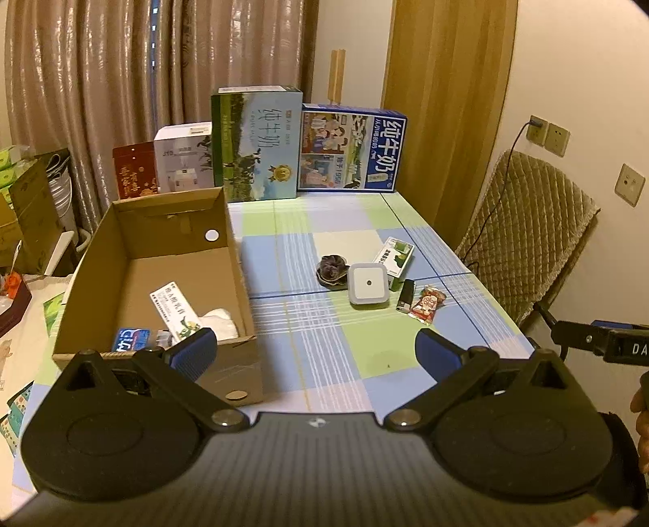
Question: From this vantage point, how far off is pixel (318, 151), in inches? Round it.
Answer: approximately 29 in

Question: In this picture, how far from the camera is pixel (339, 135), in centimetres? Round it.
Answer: approximately 71 cm

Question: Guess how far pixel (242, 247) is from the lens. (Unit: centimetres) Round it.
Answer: approximately 58 cm

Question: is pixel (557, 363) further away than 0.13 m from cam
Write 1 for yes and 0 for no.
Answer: 0

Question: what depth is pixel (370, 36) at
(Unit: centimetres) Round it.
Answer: approximately 75 cm

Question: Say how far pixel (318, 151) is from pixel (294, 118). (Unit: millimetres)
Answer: approximately 125 mm

